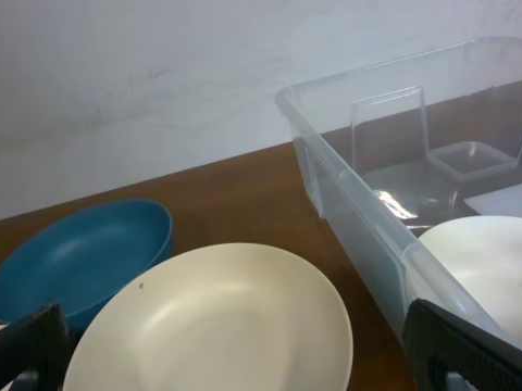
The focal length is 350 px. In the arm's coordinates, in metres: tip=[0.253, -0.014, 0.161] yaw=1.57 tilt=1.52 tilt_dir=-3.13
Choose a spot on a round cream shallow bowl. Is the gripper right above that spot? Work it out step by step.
Round cream shallow bowl: pixel (228, 322)
Spot straight below the gripper: below the image
Offset right in the image ~ -0.048 m
Offset up in the image ~ 0.152 m
Image right, in the arm's axes = (cos(yaw), sin(yaw)) = (cos(1.57), sin(1.57)) = (0.001, 1.000)
Image up, in the arm's axes = (-sin(yaw), cos(yaw)) = (-1.000, 0.001)
Move = offset right * image right + offset up * image up = -0.048 * (0.001, 1.000) + 0.152 * (-1.000, 0.001) = (-0.152, -0.048) m
Target = tip + move = (0.253, -0.014) + (-0.152, -0.048) = (0.101, -0.062) m
Length of the move = sqrt((-0.152)**2 + (-0.048)**2) = 0.159 m
Lined up (within 0.02 m)? 0.159 >= 0.02, so no
